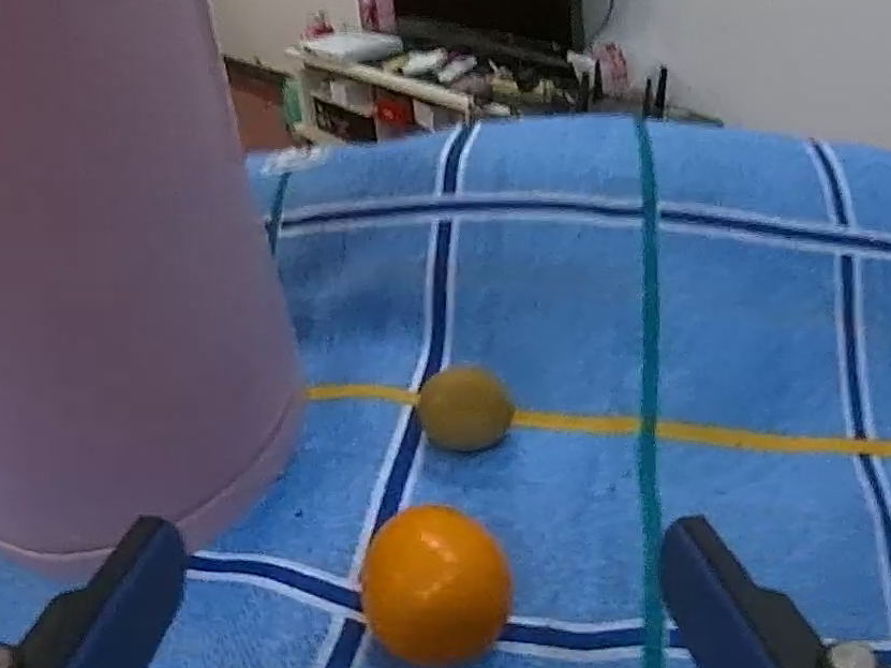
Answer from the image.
From the image, the width of the olive-green fruit near (465,410) is estimated at 1.1 inches.
